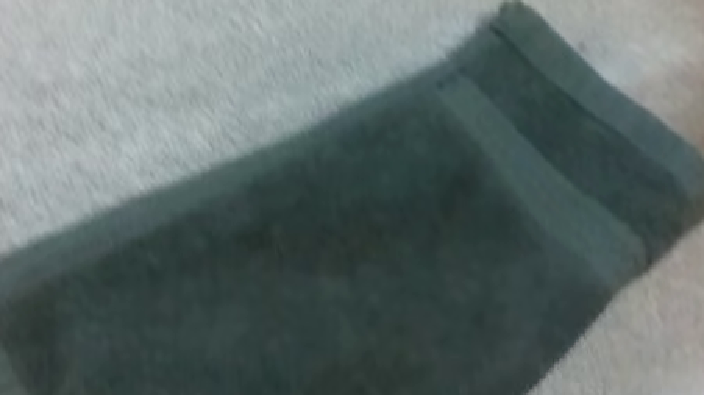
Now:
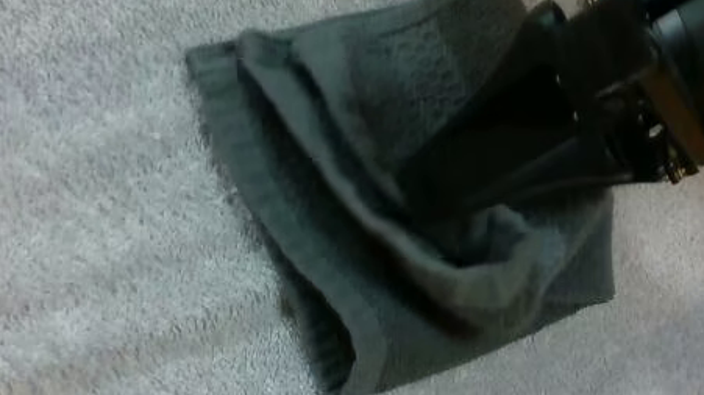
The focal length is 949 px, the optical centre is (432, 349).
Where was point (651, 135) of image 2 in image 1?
moved
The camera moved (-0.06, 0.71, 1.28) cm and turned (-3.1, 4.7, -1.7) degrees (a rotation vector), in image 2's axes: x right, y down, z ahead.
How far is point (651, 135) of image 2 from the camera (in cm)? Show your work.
In image 1: it moved, so can't triangulate
Estimated depth ≈ 28.0 cm
